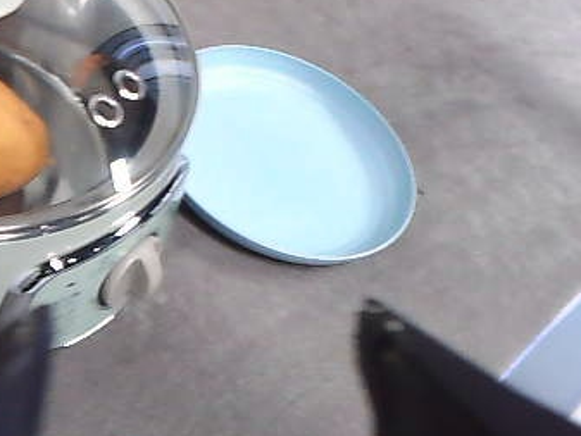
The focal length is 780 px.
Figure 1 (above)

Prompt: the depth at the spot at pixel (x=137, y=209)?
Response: Depth: 32.6cm.

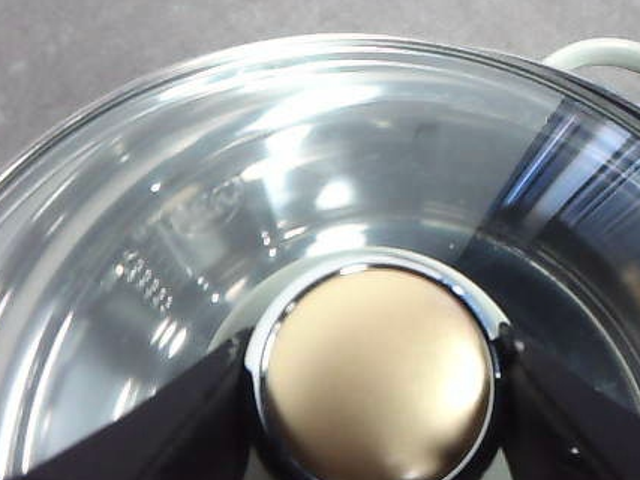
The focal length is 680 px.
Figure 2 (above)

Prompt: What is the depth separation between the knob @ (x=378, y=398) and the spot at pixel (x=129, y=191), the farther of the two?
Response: Approximately 8.3cm.

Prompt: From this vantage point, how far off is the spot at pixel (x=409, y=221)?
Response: Its depth is about 20.3cm.

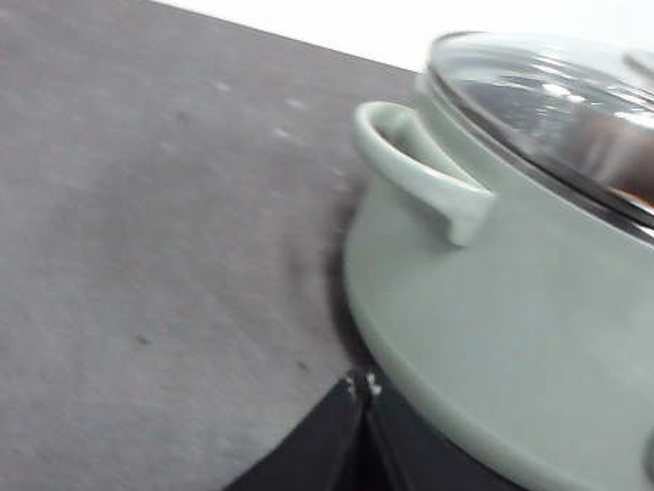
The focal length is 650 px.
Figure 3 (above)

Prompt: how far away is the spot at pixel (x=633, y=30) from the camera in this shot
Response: It's 81.1cm away.

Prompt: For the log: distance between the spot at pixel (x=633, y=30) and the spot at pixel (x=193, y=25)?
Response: About 54.0cm apart.

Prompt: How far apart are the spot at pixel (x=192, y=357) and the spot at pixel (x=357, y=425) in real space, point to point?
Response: approx 19.5cm

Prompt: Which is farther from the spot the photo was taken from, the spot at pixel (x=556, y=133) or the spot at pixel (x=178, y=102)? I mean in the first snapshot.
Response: The spot at pixel (x=556, y=133) is farther.

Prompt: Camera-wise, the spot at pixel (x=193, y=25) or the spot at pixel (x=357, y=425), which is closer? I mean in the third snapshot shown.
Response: The nearer one is the spot at pixel (x=357, y=425).

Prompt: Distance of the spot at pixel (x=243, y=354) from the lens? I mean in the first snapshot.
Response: Approximately 45.3cm.

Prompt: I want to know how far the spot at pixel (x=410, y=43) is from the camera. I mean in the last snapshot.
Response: The camera is 79.0cm from the spot at pixel (x=410, y=43).

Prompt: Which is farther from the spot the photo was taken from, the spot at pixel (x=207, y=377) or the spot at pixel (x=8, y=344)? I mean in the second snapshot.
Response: The spot at pixel (x=8, y=344) is the farther one.

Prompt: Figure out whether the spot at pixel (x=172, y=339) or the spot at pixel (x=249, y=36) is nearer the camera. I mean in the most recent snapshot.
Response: The spot at pixel (x=172, y=339) is the nearer one.

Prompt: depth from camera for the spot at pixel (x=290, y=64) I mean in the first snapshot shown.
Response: The depth is 62.0cm.

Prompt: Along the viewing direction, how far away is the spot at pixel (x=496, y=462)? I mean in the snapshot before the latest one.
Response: I'd estimate 12.2cm.

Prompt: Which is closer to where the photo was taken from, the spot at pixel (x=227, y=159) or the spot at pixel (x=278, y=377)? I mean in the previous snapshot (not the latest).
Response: The spot at pixel (x=278, y=377) sits closer.

